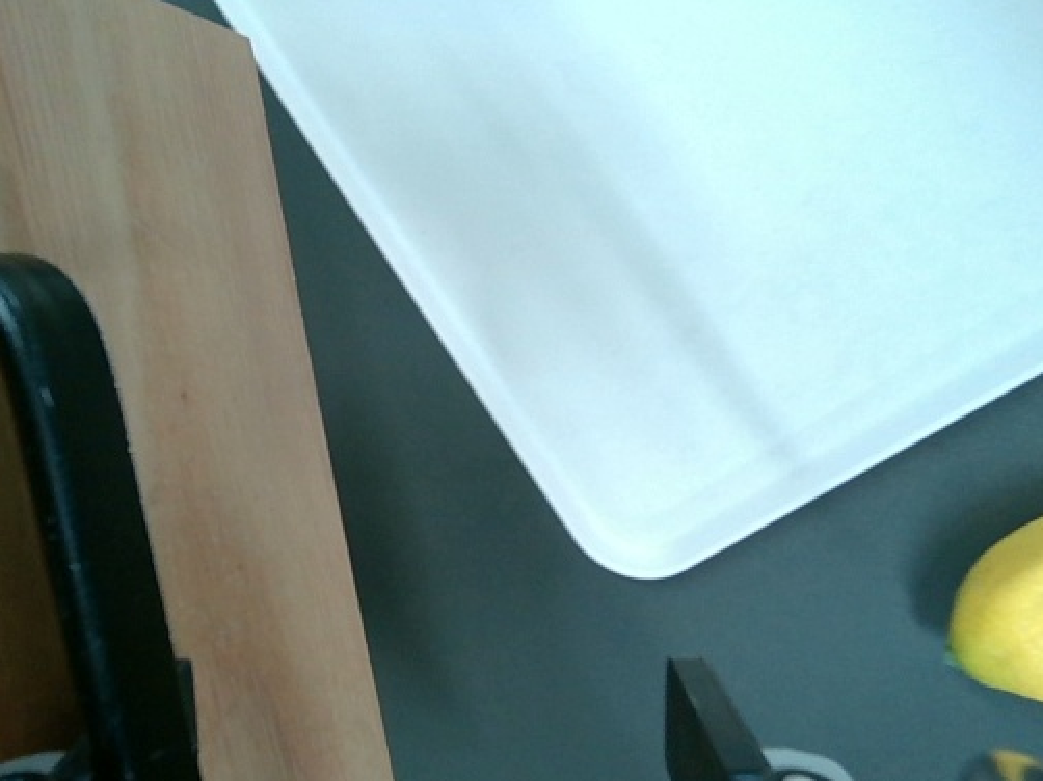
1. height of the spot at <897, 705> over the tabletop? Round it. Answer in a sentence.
Its height is 0.00 m.
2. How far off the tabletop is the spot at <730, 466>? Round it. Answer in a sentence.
Its height is 0.00 m.
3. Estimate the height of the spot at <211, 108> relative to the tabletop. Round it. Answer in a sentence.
Its height is 0.17 m.
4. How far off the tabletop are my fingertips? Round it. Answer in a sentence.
The drop is 0.21 m.
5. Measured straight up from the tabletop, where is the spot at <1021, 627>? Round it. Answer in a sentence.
It's 0.04 m up.
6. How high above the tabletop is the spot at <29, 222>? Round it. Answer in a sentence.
Its height is 0.23 m.
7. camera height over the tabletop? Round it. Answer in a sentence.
The camera is at 0.34 m.
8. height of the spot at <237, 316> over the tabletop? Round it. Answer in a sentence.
Its height is 0.18 m.
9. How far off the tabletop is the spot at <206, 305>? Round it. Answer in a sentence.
Its height is 0.19 m.
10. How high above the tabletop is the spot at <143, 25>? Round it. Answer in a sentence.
It's 0.19 m up.
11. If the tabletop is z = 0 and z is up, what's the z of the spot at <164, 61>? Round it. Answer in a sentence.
It's 0.18 m up.
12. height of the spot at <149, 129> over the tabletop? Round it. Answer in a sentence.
Its height is 0.20 m.
